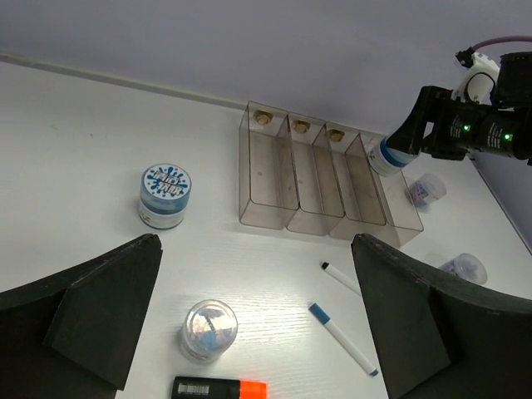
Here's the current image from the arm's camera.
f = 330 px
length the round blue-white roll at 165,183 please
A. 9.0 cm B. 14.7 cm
A
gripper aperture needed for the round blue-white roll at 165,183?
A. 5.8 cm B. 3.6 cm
A
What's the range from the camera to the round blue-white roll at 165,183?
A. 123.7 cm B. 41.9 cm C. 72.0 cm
B
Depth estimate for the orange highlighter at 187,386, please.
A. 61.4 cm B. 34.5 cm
B
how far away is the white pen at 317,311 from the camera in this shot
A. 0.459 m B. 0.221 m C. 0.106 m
A
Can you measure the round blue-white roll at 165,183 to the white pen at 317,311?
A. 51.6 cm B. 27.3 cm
B
